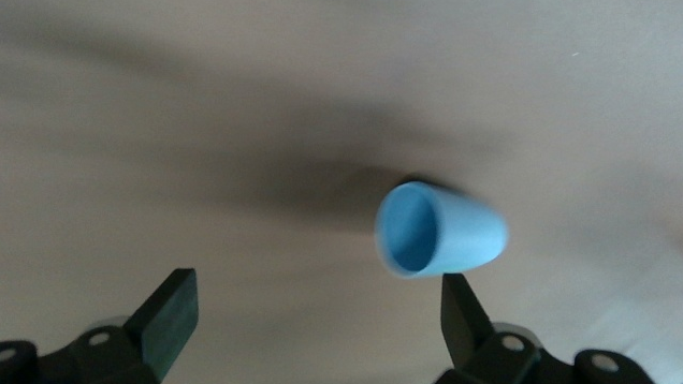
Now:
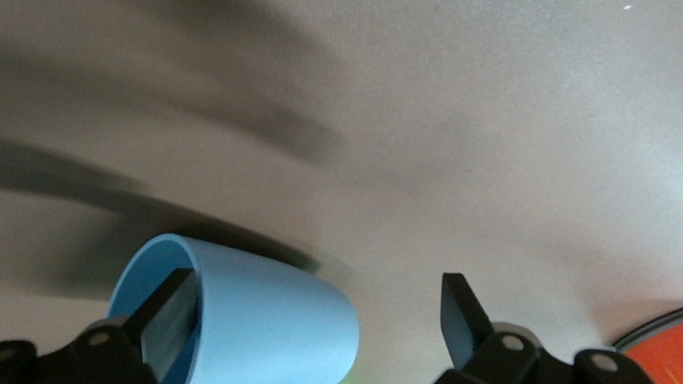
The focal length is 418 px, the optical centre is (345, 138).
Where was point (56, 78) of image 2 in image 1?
[347, 150]
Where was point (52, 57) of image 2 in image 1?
[347, 142]
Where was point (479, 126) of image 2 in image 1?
[518, 127]
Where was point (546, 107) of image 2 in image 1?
[551, 109]
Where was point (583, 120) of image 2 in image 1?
[578, 109]
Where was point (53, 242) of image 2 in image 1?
[335, 225]
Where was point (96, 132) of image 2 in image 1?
[357, 168]
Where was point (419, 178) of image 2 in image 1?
[494, 161]
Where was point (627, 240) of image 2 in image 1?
[660, 177]
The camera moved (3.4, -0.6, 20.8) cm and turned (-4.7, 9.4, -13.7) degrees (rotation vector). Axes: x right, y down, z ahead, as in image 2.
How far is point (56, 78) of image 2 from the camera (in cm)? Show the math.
In image 1: (347, 150)
Lens distortion: small
With the camera's turn undone = (347, 150) rotated by (4.7, -9.4, 13.7) degrees = (280, 108)
Disparity in x = 280 - 56 = 224 px
Pixels from centre = 280 - 345 = -65 px
Depth = (focal length * move right - pixels from centre * move ahead) / disparity = (418 * 3.4 - (-65) * 20.8) / 224 = (1421.2 - (-1352)) / 224 = 2773.2 / 224 = 12.4 cm
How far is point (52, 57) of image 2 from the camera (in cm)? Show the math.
In image 1: (347, 142)
Lens distortion: small
With the camera's turn undone = (347, 142) rotated by (4.7, -9.4, 13.7) degrees = (282, 100)
Disparity in x = 282 - 52 = 230 px
Pixels from centre = 282 - 345 = -63 px
Depth = (focal length * move right - pixels from centre * move ahead) / disparity = (418 * 3.4 - (-63) * 20.8) / 230 = (1421.2 - (-1310.4)) / 230 = 2731.6 / 230 = 11.9 cm
